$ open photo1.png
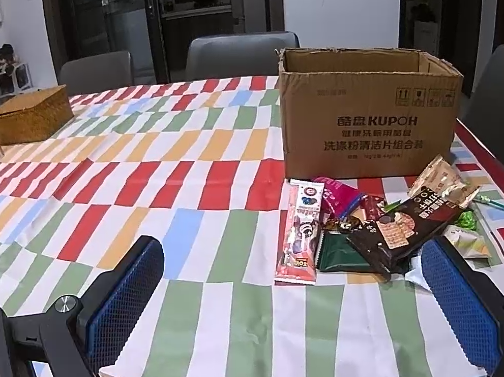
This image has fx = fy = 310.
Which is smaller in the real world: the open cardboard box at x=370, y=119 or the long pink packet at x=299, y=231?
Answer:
the long pink packet
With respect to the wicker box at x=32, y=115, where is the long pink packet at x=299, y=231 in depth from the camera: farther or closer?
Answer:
closer
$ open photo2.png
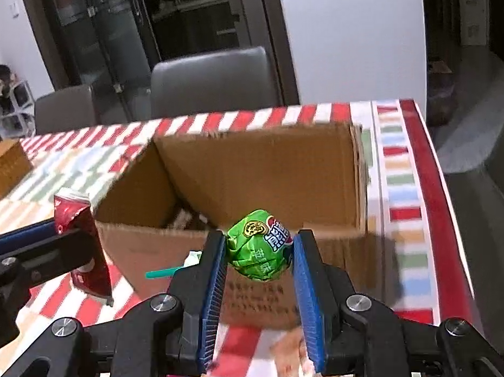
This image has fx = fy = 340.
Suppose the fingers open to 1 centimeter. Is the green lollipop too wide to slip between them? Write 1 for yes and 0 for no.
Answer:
1
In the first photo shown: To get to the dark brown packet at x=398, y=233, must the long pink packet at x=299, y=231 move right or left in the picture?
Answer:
right
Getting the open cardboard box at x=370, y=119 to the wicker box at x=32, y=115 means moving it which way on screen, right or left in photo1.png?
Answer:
left
